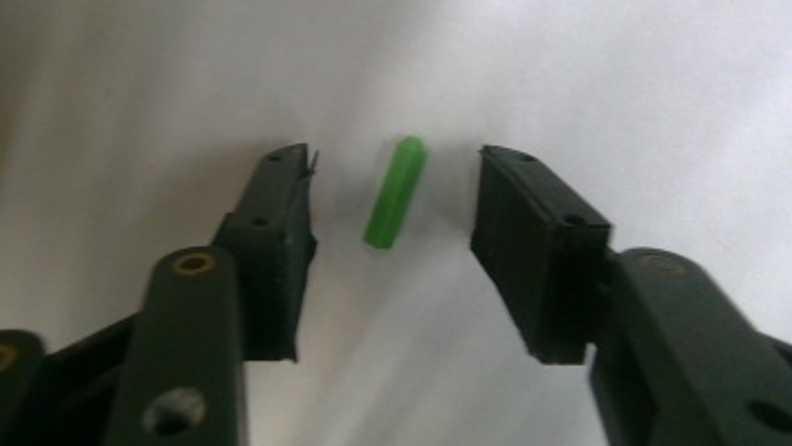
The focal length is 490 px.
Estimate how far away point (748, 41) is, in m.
0.100
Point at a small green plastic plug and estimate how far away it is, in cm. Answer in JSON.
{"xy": [398, 193], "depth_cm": 11.0}
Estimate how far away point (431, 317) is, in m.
0.119
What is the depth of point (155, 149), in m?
0.114
